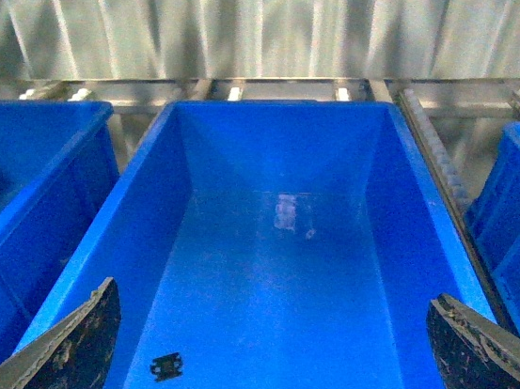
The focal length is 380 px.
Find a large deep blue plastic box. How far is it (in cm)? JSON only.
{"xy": [277, 243], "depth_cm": 60.5}
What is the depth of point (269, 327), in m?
0.476
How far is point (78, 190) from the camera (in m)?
0.521
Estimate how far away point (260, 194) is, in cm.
71.2
